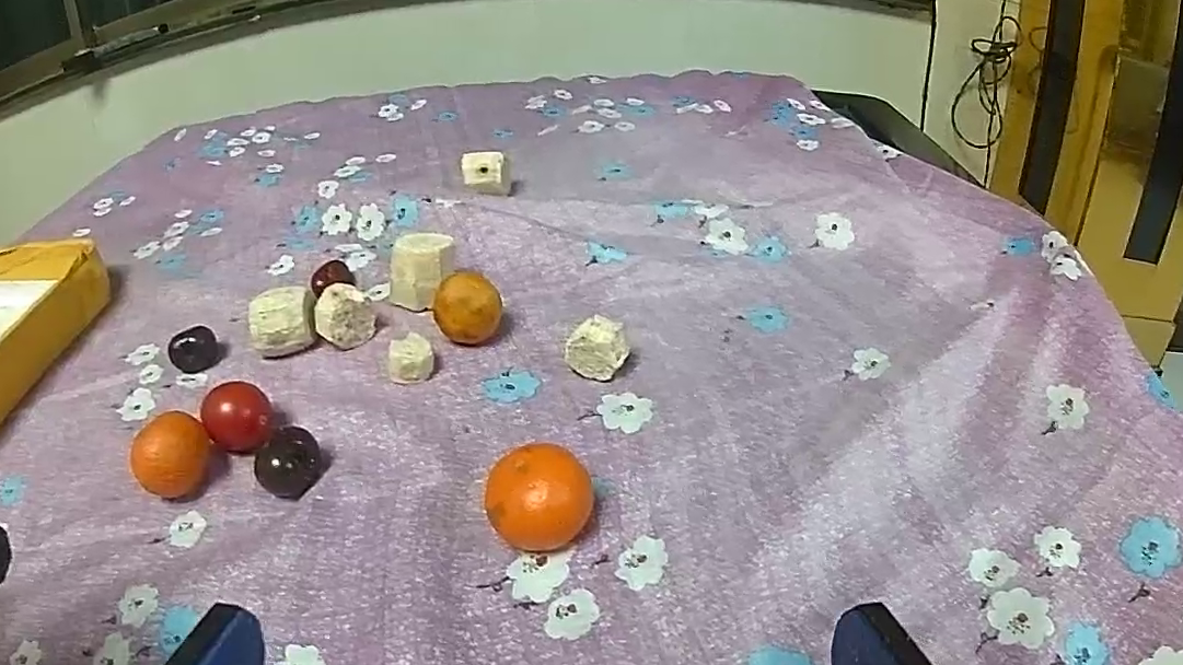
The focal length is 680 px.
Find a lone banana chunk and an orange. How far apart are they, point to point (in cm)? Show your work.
Lone banana chunk: at (485, 171), depth ≈ 41.0 cm
Orange: at (540, 496), depth ≈ 20.0 cm
Offset in the image plane ≈ 18.5 cm
Depth offset = 41.0 - 20.0 = 21.0 cm
Total distance = √(offset in the image plane² + depth offset²) = √(18.5² + 21.0²) = 28.0 cm
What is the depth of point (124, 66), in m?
1.19
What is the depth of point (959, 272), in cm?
30.0
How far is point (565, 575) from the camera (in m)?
0.20
